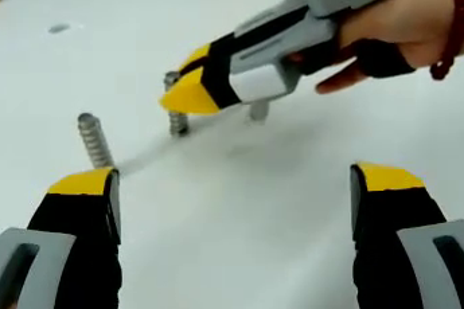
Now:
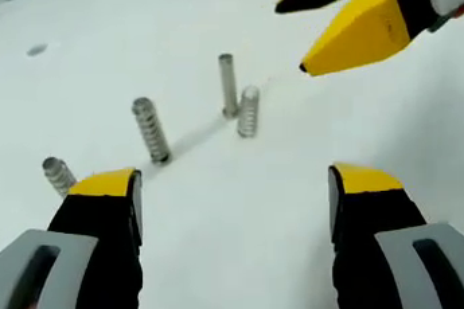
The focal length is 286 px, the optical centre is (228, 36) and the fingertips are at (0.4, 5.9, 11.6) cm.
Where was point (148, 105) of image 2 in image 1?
[177, 78]
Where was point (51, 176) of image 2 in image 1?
[84, 129]
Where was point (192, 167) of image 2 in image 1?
[203, 148]
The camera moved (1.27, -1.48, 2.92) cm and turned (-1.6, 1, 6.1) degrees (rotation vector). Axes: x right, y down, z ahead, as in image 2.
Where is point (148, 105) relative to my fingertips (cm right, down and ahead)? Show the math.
Same point in image 1: (177, 78)
Lens distortion: too large to triangulate
Estimated depth ≈ 17.6 cm
Right of the camera ≈ -5.2 cm
Down from the camera ≈ 4.5 cm
Offset = (right, down, depth) − fingertips = (-5.2, 4.5, 17.6) − (0.4, 5.9, 11.6) = (-5.6, -1.4, 6.0) cm
Between the fingers? no
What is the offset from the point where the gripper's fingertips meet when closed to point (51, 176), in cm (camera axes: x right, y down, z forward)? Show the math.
Same point in image 1: (84, 129)
Lens distortion: too large to triangulate
Estimated depth ≈ 12.3 cm
Right of the camera ≈ -9.9 cm
Down from the camera ≈ 7.8 cm
Offset = (right, down, depth) − fingertips = (-9.9, 7.8, 12.3) − (0.4, 5.9, 11.6) = (-10.3, 1.9, 0.7) cm
Between the fingers? no
